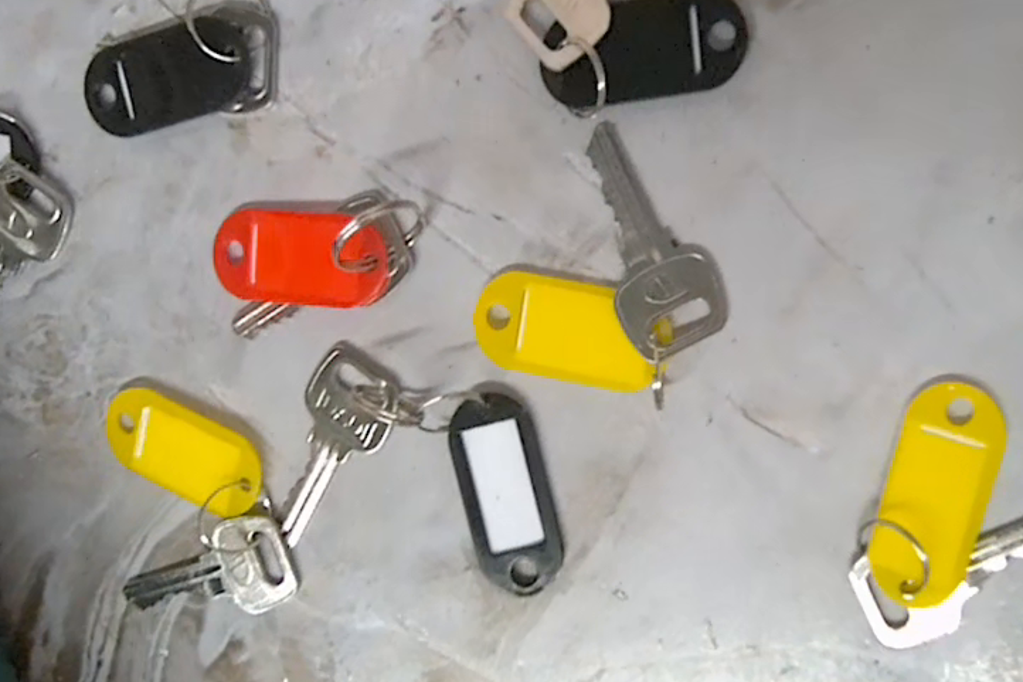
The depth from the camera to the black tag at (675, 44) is 21.7cm.
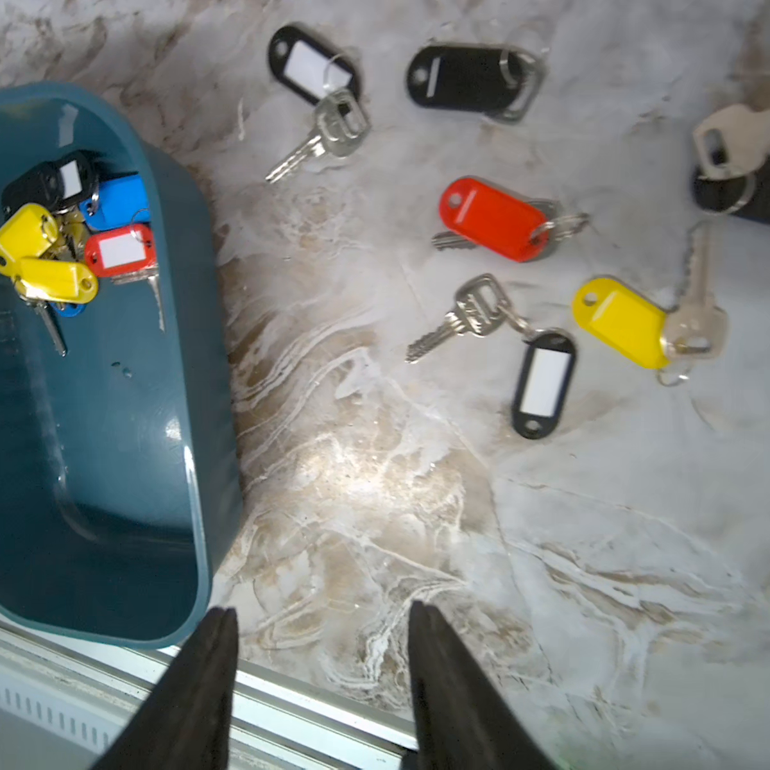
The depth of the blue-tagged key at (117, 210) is 23.5cm.
